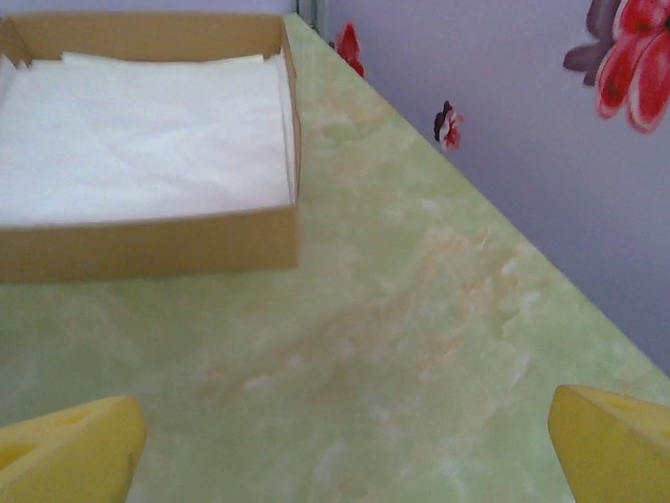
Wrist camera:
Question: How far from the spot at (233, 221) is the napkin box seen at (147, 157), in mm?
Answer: 101 millimeters

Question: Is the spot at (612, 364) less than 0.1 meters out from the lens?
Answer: nope

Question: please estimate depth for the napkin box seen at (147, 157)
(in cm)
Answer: 26.8 centimeters

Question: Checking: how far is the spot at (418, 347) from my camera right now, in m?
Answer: 0.236 meters

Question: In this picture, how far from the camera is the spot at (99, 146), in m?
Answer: 0.272 meters

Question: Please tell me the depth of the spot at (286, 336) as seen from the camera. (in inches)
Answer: 9.2 inches

